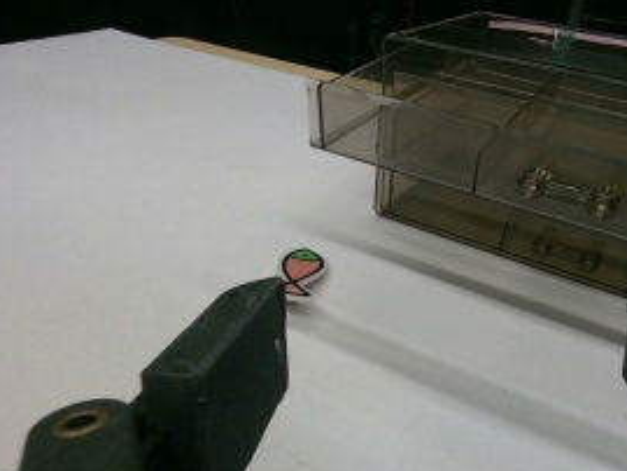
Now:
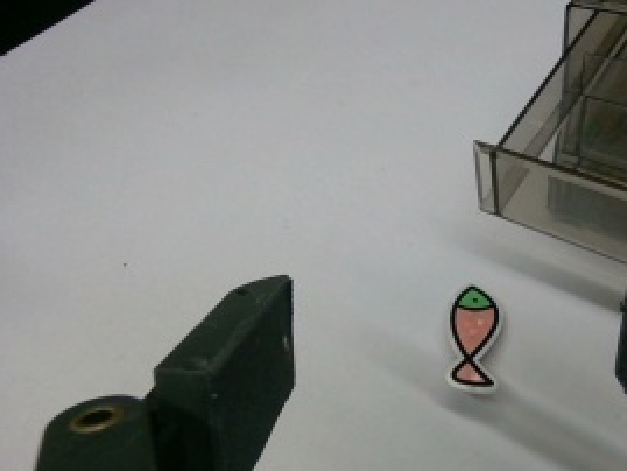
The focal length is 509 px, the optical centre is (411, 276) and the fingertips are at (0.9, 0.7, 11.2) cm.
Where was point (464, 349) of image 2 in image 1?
[290, 280]
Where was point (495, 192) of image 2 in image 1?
[320, 124]
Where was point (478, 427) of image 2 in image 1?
[302, 335]
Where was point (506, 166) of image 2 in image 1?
[332, 95]
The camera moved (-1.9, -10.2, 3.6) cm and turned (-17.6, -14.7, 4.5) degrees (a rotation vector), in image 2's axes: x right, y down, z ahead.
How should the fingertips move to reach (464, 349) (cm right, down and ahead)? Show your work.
Same point in image 1: (290, 280)
Lens distortion: small
Without the rotation = (290, 280) rotated by (17.6, 14.7, -4.5) degrees = (416, 125)
Shift in y = 125 - 349 = -224 px
Pixels from centre = 125 - 276 = -151 px
Depth = (focal length * move down - pixels from centre * move ahead) / shift = (509 * (-10.2) - (-151) * 3.6) / (-224) = (-5191.8 - (-543.6)) / (-224) = -4648.2 / (-224) = 20.8 cm
Right of the camera = (x - centre x) * depth / focal length = (464 - 411) * 20.8 / 509 = 2.2 cm
Down from the camera = (y - centre y) * depth / focal length = (349 - 276) * 20.8 / 509 = 3.0 cm
Offset = (right, down, depth) - fingertips = (2.2, 3.0, 20.8) - (0.9, 0.7, 11.2) = (1.3, 2.3, 9.6) cm
Would the fingertips close on that exact spot? no
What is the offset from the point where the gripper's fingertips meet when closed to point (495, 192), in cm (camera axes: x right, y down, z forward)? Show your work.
Same point in image 1: (320, 124)
Lens distortion: small
Without the rotation = (320, 124) rotated by (17.6, 14.7, -4.5) degrees = (429, -62)
Shift in y = -62 - 192 = -254 px
Pixels from centre = -62 - 276 = -338 px
Depth = (focal length * move down - pixels from centre * move ahead) / shift = (509 * (-10.2) - (-338) * 3.6) / (-254) = (-5191.8 - (-1216.8)) / (-254) = -3975 / (-254) = 15.6 cm
Right of the camera = (x - centre x) * depth / focal length = (495 - 411) * 15.6 / 509 = 2.6 cm
Down from the camera = (y - centre y) * depth / focal length = (192 - 276) * 15.6 / 509 = -2.6 cm
Offset = (right, down, depth) - fingertips = (2.6, -2.6, 15.6) - (0.9, 0.7, 11.2) = (1.7, -3.3, 4.4) cm
Would the fingertips close on that exact spot? no
